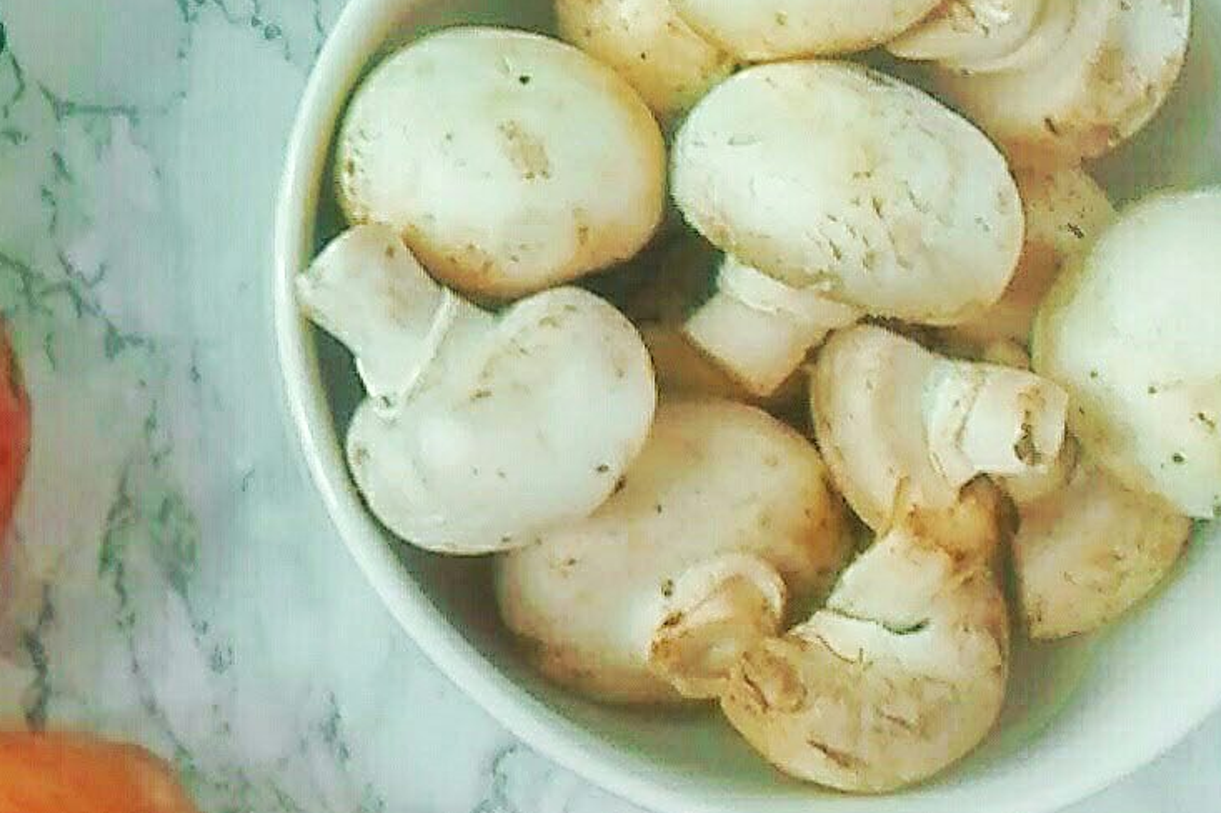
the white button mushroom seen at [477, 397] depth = 48.0 cm
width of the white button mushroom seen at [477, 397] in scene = 3.5 cm
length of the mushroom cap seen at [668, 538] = 4.2 cm
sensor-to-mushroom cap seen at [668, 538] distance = 49.6 cm
